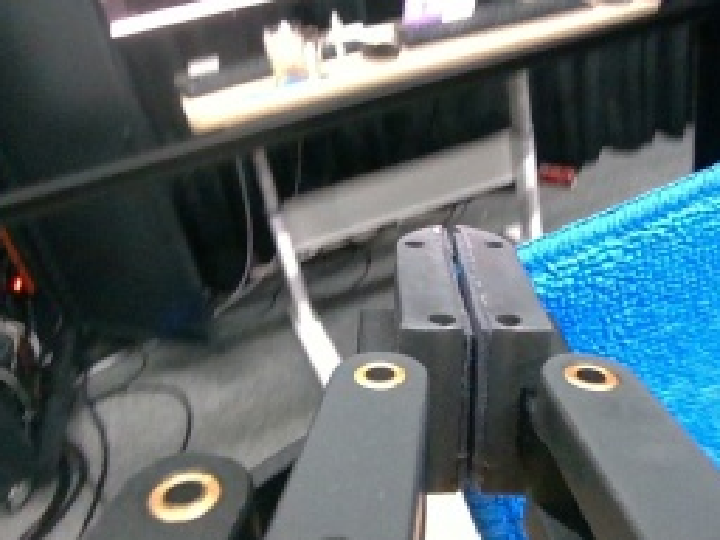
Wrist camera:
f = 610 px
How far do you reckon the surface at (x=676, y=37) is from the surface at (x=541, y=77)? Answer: about 58 centimeters
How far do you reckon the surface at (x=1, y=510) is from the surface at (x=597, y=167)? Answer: about 217 centimeters
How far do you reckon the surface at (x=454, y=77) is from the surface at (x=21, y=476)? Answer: about 121 centimeters
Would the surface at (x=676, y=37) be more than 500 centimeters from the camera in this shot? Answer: no
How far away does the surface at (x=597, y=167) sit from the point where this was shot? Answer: about 234 centimeters
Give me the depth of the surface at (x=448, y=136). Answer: about 209 centimeters
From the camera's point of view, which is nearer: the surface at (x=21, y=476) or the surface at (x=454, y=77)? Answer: the surface at (x=454, y=77)
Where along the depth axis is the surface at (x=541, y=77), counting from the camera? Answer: about 217 centimeters
